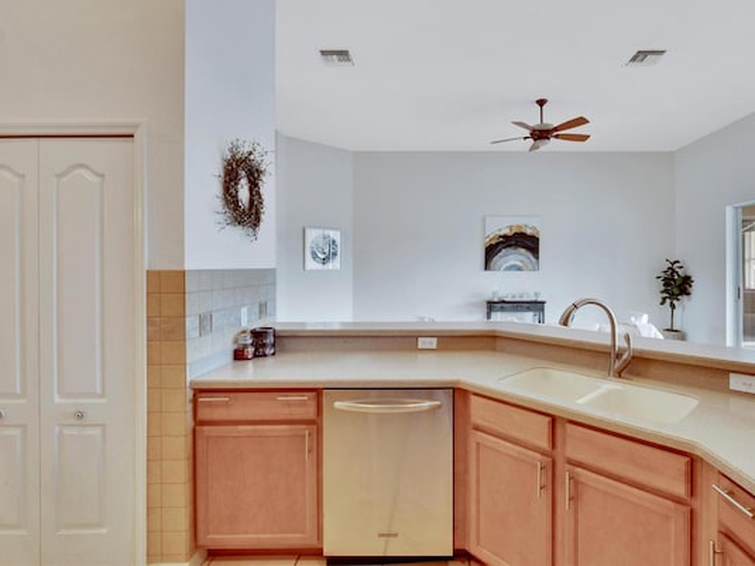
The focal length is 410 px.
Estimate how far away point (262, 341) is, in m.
2.369
